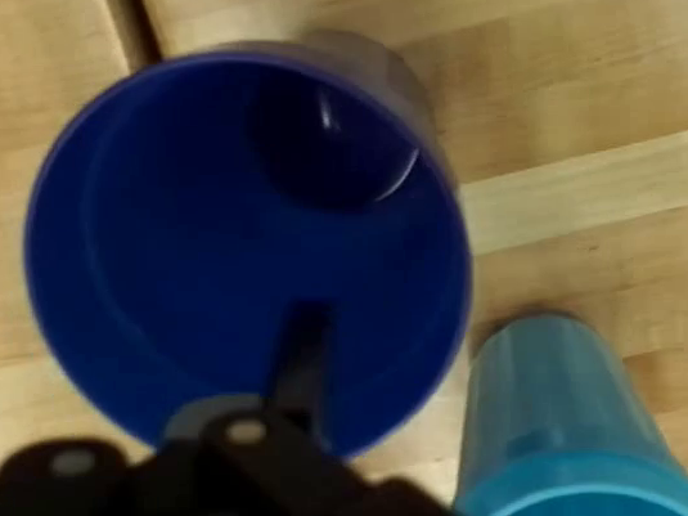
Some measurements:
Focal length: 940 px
<question>Point [14, 174] is it farther from camera than point [261, 330]?</question>
<answer>Yep.</answer>
<question>depth of the upright dark blue cup at [180, 254]
Round it. Use a full sentence.</question>
<answer>The picture puts the upright dark blue cup at [180, 254] at a depth of 26 centimetres.</answer>
<question>How distant is the upright dark blue cup at [180, 254] from the light blue cup at [557, 407]? Round it. Use a full sentence.</question>
<answer>The 3D distance between the light blue cup at [557, 407] and the upright dark blue cup at [180, 254] comes to 11 centimetres.</answer>
